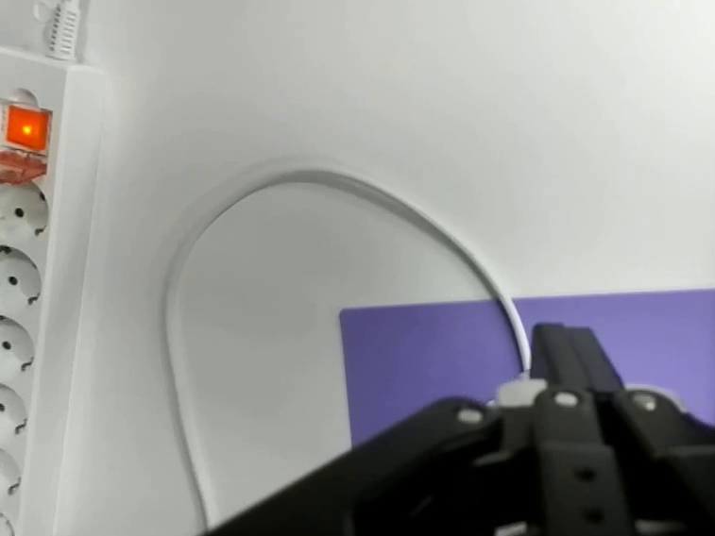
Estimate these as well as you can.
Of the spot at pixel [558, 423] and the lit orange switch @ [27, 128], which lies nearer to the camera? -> Depth-wise, of the spot at pixel [558, 423] and the lit orange switch @ [27, 128], the nearer is the spot at pixel [558, 423].
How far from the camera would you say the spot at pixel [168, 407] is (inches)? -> Relative to the camera, the spot at pixel [168, 407] sits at a depth of 18.5 inches.
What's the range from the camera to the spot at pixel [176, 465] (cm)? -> The z-distance from the camera to the spot at pixel [176, 465] is 47.7 centimetres.
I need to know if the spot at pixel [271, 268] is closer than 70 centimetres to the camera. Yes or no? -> Yes.
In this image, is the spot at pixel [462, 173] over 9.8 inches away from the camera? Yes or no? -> Yes.
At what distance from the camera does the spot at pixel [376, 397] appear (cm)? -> From the lens, the spot at pixel [376, 397] is about 44.9 centimetres away.
